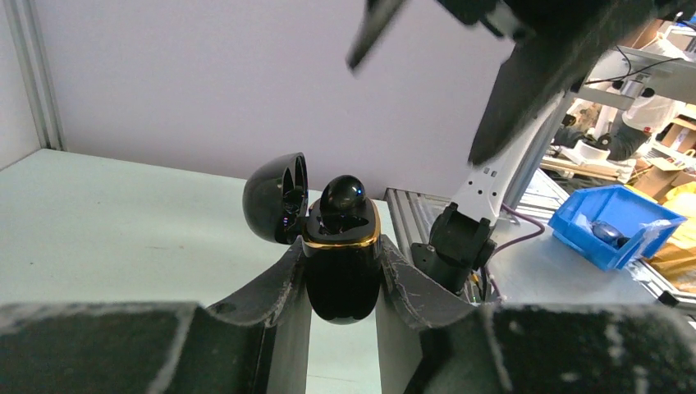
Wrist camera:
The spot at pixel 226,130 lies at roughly 29.3 in from the camera.
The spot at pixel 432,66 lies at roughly 27.6 in from the camera.
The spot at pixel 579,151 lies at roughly 50.8 in from the camera.
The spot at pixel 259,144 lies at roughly 30.1 in from the camera.
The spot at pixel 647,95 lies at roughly 31.6 in from the camera.
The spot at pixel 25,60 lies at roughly 25.0 in from the camera.
